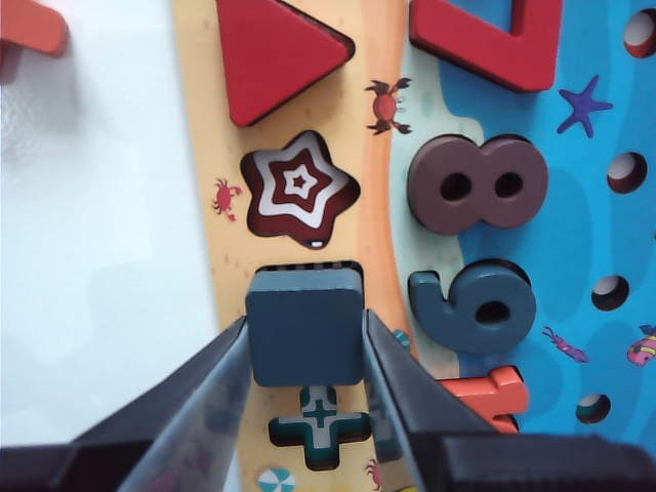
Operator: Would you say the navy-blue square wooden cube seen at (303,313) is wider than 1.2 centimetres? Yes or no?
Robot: yes
